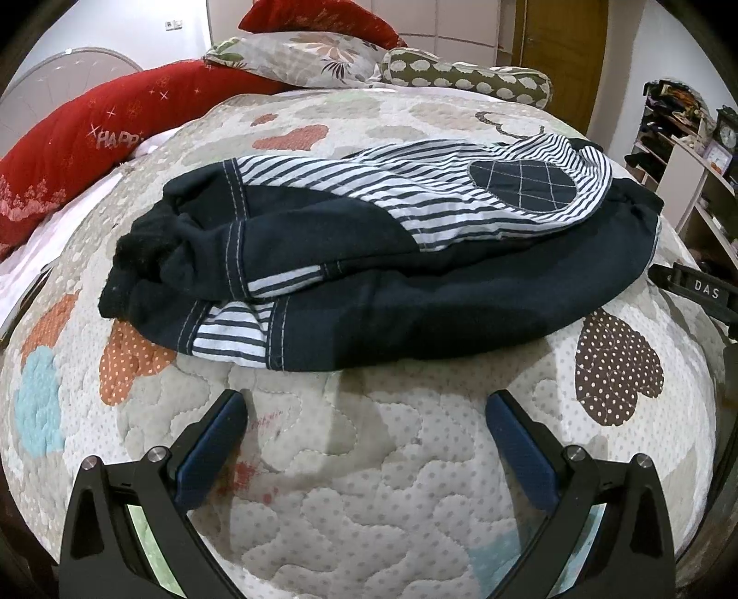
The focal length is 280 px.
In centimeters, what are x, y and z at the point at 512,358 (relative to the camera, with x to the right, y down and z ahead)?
(6.2, 2.1, 10.8)

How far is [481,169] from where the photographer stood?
7.53 inches

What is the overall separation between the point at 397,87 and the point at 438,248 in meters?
0.598

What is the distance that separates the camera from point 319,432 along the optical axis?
0.307 ft

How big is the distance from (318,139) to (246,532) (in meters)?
0.325

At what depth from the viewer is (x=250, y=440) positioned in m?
0.091

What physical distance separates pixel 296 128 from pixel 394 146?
7.11 inches

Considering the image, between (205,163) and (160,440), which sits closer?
(160,440)

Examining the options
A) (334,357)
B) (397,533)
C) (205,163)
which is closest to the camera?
(397,533)

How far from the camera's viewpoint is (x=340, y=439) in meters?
0.092

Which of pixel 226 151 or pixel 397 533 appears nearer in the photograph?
pixel 397 533

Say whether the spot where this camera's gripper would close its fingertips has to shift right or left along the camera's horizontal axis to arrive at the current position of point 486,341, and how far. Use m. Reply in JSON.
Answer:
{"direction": "right", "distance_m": 0.047}

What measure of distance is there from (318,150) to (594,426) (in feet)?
0.964

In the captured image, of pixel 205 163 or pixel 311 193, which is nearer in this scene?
pixel 311 193

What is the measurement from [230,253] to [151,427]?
0.282ft

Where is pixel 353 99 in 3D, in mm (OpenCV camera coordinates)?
(-21, -328, 353)

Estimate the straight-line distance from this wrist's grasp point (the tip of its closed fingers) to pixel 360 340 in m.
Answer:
0.035

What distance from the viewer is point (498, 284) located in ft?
0.392

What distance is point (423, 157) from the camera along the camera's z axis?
0.628 ft

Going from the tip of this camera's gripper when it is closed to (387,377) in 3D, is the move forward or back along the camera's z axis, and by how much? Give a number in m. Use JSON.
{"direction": "back", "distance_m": 0.024}

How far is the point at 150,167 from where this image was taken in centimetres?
27.4

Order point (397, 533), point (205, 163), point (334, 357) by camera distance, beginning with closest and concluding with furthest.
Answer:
point (397, 533) < point (334, 357) < point (205, 163)

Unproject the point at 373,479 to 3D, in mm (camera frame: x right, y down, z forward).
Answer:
(2, 57, 83)

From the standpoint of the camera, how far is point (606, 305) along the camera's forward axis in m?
0.121

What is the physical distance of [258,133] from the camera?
300 mm

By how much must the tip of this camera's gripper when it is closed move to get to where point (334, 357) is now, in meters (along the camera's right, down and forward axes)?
(-0.012, -0.017, -0.026)

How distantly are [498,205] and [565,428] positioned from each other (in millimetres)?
140
